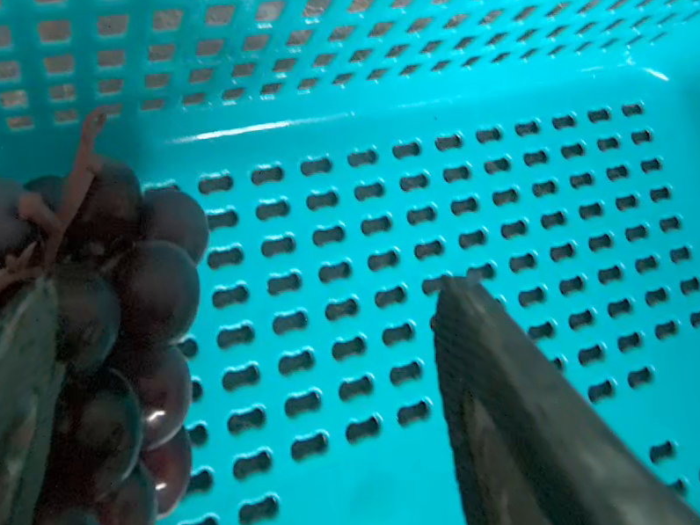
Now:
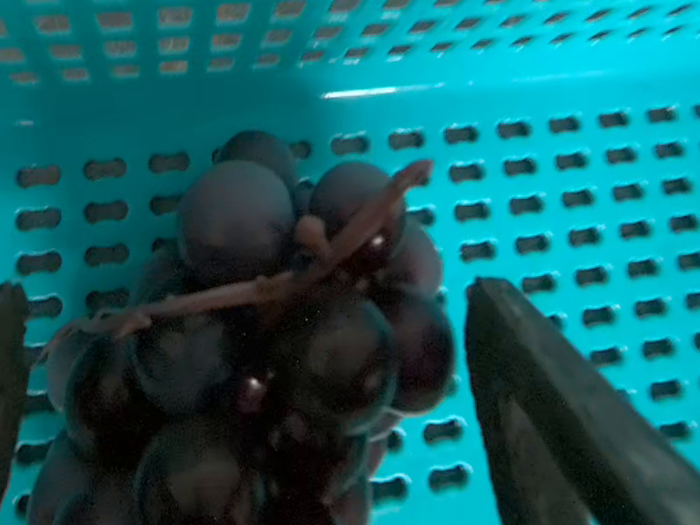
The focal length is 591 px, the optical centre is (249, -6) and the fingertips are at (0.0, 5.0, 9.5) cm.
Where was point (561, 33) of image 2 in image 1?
[371, 69]
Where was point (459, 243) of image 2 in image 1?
[267, 276]
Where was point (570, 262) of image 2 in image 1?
[371, 285]
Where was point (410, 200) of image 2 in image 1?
[217, 239]
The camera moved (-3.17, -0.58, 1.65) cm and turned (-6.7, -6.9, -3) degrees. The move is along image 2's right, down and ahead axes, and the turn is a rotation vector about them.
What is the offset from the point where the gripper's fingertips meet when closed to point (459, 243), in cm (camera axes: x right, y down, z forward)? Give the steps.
Same point in image 1: (267, 276)
Lens distortion: small
Without the rotation = (267, 276) rotated by (6.7, 6.9, 3) degrees = (324, 200)
Parallax in x = 324 - 459 = -135 px
Pixels from centre = 324 - 249 = 75 px
Depth = (focal length * move right - pixels from centre * move ahead) / parallax = (591 * (-3.17) - 75 * 1.65) / (-135) = (-1873.47 - 123.75) / (-135) = -1997.22 / (-135) = 14.8 cm
Right of the camera: about 5.2 cm
Down from the camera: about 5.8 cm
From the fingertips = (right, down, depth) - fingertips = (5.2, 5.8, 14.8) - (0.0, 5.0, 9.5) = (5.2, 0.8, 5.3) cm
Between the fingers? no
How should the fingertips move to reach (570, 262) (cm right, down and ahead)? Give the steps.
Same point in image 1: (371, 285)
Lens distortion: small
Without the rotation = (371, 285) rotated by (6.7, 6.9, 3) degrees = (426, 218)
Parallax in x = 426 - 570 = -144 px
Pixels from centre = 426 - 249 = 177 px
Depth = (focal length * move right - pixels from centre * move ahead) / parallax = (591 * (-3.17) - 177 * 1.65) / (-144) = (-1873.47 - 292.05) / (-144) = -2165.52 / (-144) = 15.0 cm
Right of the camera: about 8.2 cm
Down from the camera: about 6.4 cm
From the fingertips = (right, down, depth) - fingertips = (8.2, 6.4, 15.0) - (0.0, 5.0, 9.5) = (8.2, 1.4, 5.5) cm
Between the fingers? no
